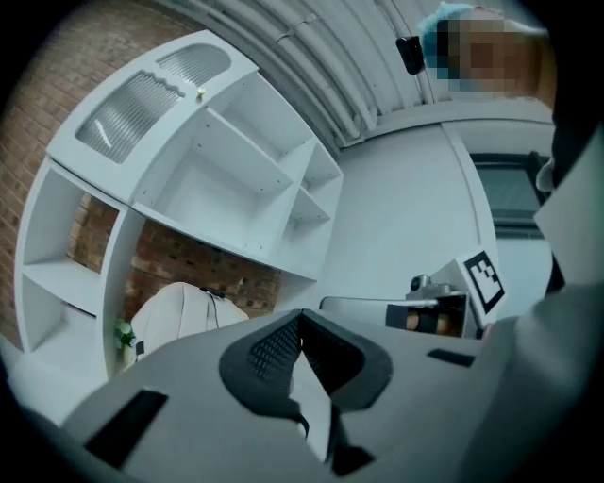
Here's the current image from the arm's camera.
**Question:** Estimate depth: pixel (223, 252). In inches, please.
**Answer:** Roughly 24.3 inches from the viewpoint.

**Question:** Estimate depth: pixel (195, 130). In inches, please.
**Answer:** That's 13.0 inches.

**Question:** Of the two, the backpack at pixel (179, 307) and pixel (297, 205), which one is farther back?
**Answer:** Pixel (297, 205) is farther.

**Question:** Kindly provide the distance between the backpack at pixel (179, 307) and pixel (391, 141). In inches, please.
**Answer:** That's roughly 68.8 inches.

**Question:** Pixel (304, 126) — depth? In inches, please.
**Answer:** Maybe 22.4 inches.

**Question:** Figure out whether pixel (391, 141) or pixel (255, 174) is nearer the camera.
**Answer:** That's pixel (255, 174).

